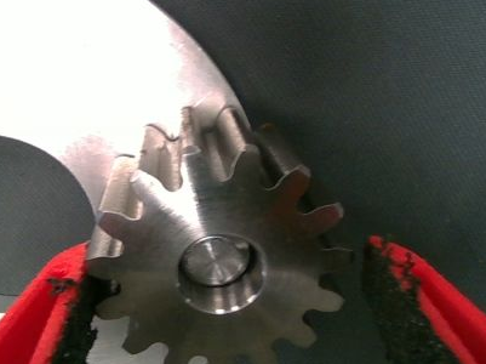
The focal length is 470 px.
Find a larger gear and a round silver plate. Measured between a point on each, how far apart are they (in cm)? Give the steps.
Larger gear: at (213, 254), depth: about 8.8 cm
Round silver plate: at (44, 53), depth: about 10.6 cm
Offset across the image: about 5.6 cm
Depth offset = 10.6 - 8.8 = 1.8 cm
Distance = sqrt(offset across the image^2 + depth offset^2) = sqrt(5.6^2 + 1.8^2) = 5.9 cm
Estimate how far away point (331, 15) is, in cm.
11.2
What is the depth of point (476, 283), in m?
0.137
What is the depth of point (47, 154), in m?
0.118
